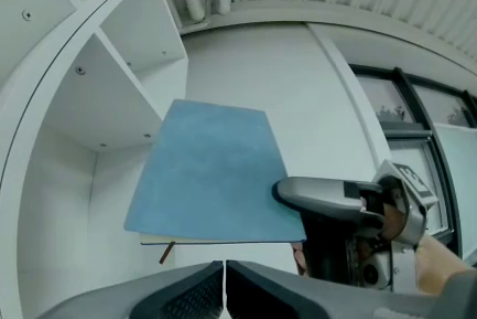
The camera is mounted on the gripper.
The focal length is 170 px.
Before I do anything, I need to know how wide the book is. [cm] Around 14.8cm across.
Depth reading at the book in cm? That's 16.7cm.
